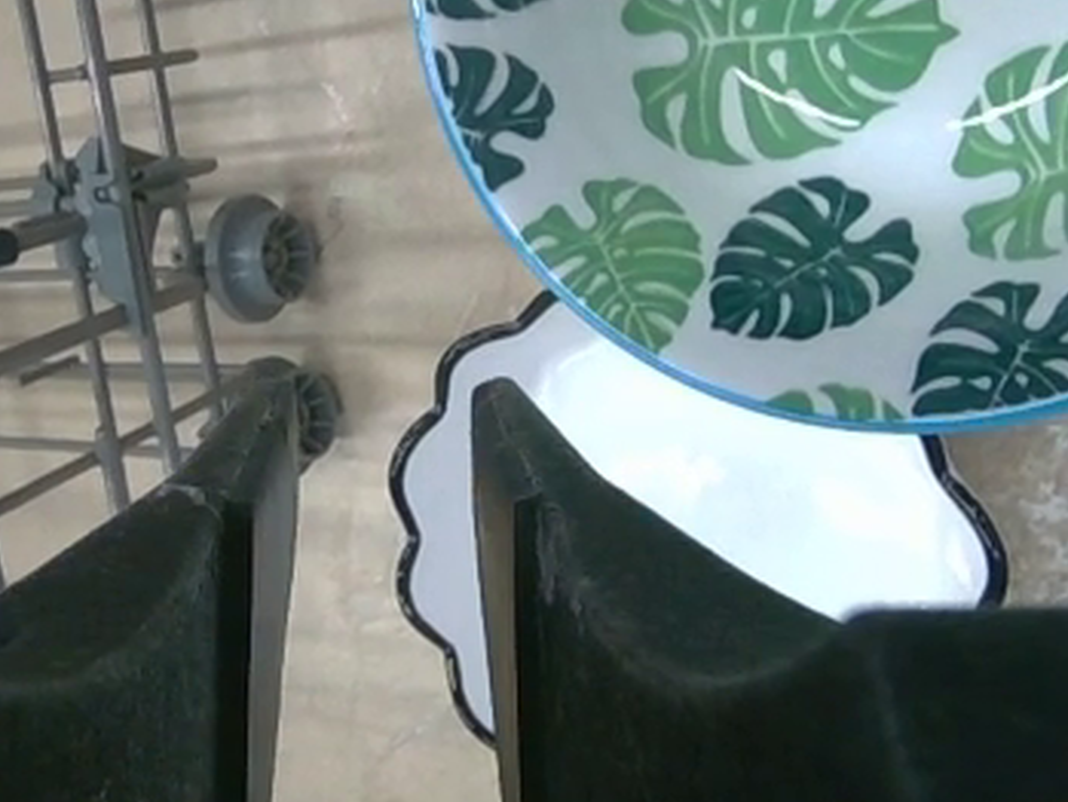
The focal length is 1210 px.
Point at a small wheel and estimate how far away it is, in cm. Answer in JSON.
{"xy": [258, 246], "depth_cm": 32.7}
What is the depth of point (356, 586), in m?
0.37
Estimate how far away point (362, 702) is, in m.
0.38
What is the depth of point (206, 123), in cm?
36.3
